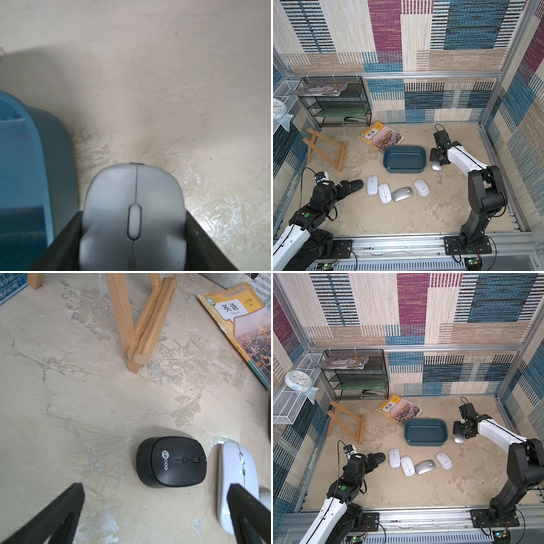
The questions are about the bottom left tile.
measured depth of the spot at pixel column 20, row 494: 17.5cm
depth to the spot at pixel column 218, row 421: 23.6cm
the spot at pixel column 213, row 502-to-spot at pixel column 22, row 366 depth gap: 2.9cm
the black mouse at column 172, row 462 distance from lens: 17.6cm
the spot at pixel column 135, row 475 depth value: 19.4cm
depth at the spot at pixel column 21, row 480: 17.9cm
